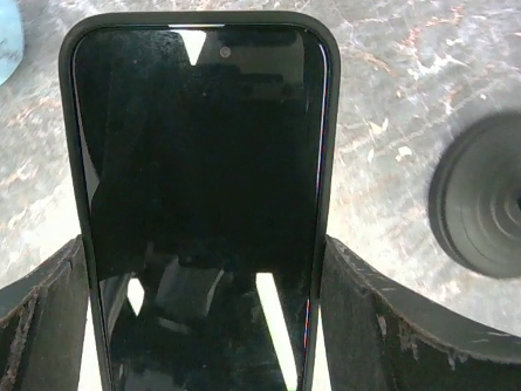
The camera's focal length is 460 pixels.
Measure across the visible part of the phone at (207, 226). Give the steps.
Real span ≈ 7.4 cm
Opposite edges: (81, 226), (324, 226)
Apparent span = 324 − 81 = 243 px
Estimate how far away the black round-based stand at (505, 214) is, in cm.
30.9
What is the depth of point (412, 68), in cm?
29.5
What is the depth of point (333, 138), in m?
0.130
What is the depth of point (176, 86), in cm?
12.5
